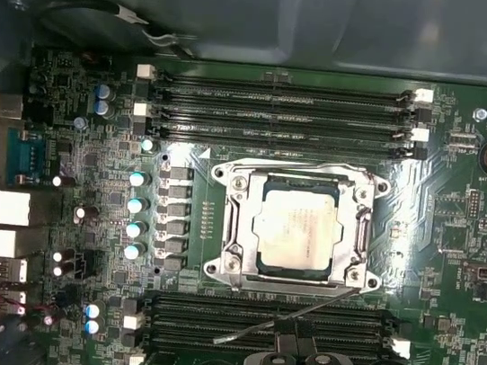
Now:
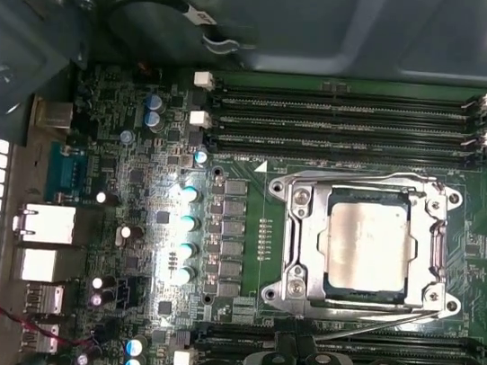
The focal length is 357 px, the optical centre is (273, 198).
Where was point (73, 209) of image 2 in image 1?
[27, 195]
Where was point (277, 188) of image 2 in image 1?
[218, 173]
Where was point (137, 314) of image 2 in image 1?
[96, 282]
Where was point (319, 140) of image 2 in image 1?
[259, 129]
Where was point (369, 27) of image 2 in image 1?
[295, 29]
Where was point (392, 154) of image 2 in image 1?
[327, 144]
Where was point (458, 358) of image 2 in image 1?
[375, 327]
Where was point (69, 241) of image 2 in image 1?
[26, 223]
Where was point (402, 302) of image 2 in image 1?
[326, 279]
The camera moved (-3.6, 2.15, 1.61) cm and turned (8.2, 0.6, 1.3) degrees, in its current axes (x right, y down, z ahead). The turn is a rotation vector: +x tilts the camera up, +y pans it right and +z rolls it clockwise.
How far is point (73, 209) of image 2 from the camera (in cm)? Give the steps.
Same point in image 1: (27, 195)
Lens distortion: small
Corrected for the turn = (27, 195) rotated by (-8.2, -0.6, -1.3) degrees = (19, 252)
Disparity in x = 19 - 73 = -54 px
Pixels from centre = 19 - 273 = -254 px
Depth = (focal length × move right - pixels from centre × move ahead) / disparity = (357 × (-3.6) - (-254) × 1.61) / (-54) = (-1285.2 - (-408.94)) / (-54) = -876.26 / (-54) = 16.2 cm
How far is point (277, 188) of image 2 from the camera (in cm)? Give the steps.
Same point in image 1: (218, 173)
Lens distortion: small
Corrected for the turn = (218, 173) rotated by (-8.2, -0.6, -1.3) degrees = (214, 225)
Disparity in x = 214 - 277 = -63 px
Pixels from centre = 214 - 273 = -59 px
Depth = (focal length × move right - pixels from centre × move ahead) / disparity = (357 × (-3.6) - (-59) × 1.61) / (-63) = (-1285.2 - (-94.99)) / (-63) = -1190.21 / (-63) = 18.9 cm
